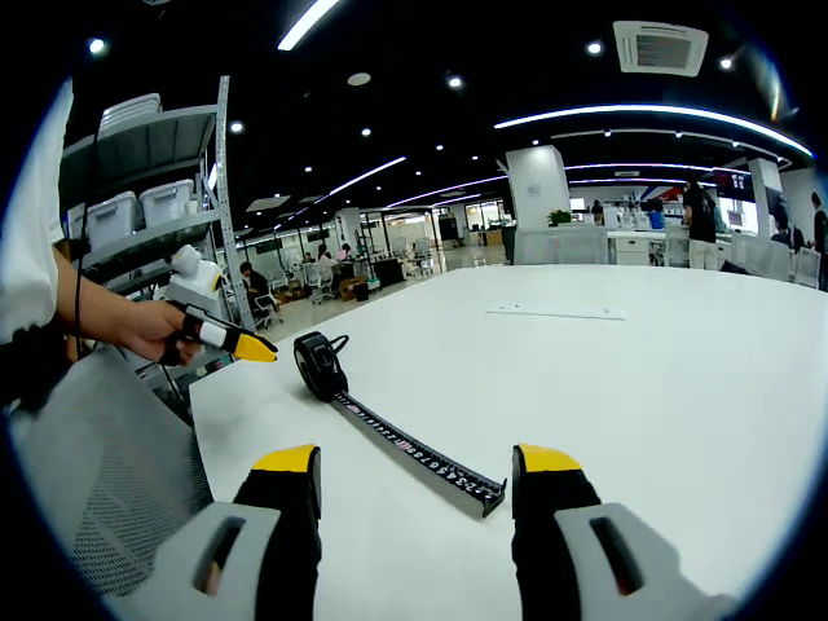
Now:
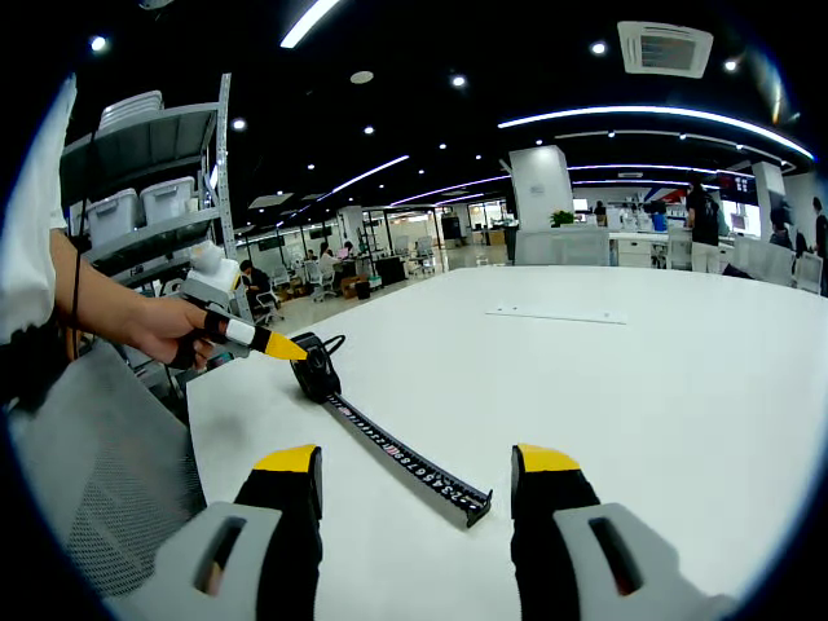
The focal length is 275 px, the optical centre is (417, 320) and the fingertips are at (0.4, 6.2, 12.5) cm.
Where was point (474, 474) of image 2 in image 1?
[485, 466]
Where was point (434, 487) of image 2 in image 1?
[448, 479]
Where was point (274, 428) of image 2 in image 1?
[281, 428]
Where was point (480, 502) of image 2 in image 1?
[495, 492]
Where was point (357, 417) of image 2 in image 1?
[367, 414]
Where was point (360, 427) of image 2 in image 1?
[370, 424]
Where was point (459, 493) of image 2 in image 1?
[474, 484]
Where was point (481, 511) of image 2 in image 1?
[496, 501]
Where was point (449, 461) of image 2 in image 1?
[460, 454]
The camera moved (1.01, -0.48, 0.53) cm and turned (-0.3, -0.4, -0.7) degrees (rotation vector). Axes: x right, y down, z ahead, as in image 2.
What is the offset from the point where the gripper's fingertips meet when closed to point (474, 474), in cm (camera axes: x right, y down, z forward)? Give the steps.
Match in image 1: (485, 466)
Lens distortion: too large to triangulate
Depth ~ 19.4 cm
Right of the camera ~ 4.6 cm
Down from the camera ~ 12.4 cm
From the fingertips = (right, down, depth) - fingertips = (4.6, 12.4, 19.4) - (0.4, 6.2, 12.5) = (4.2, 6.2, 6.9) cm
Is that point where the fingertips would close? no
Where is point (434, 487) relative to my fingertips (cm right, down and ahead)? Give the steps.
Match in image 1: (448, 479)
Lens distortion: too large to triangulate
Depth ~ 17.4 cm
Right of the camera ~ 1.2 cm
Down from the camera ~ 12.2 cm
From the fingertips = (right, down, depth) - fingertips = (1.2, 12.2, 17.4) - (0.4, 6.2, 12.5) = (0.8, 6.0, 4.9) cm
Is that point where the fingertips would close? no
